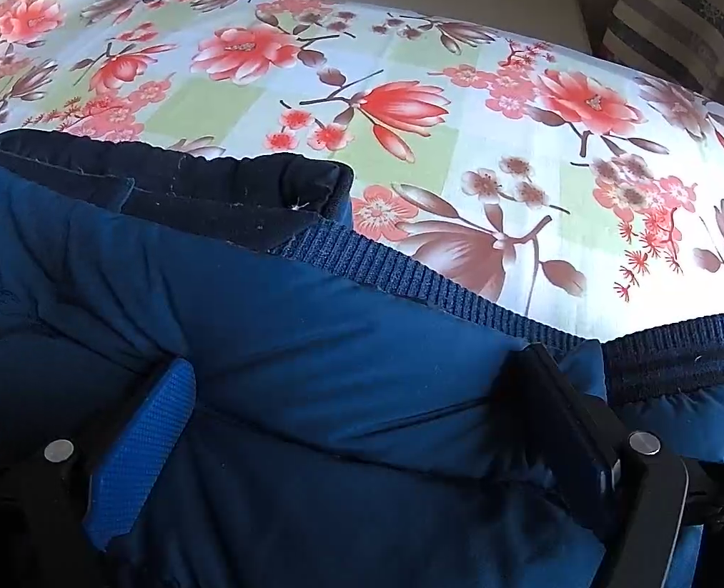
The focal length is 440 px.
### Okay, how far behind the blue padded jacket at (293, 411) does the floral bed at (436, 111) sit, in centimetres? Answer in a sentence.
It's 12.0cm deeper.

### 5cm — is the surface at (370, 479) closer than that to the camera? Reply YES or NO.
NO.

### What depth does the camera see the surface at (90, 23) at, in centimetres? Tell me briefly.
Approximately 29.3cm.

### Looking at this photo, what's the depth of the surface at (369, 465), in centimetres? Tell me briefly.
Roughly 10.6cm from the viewpoint.

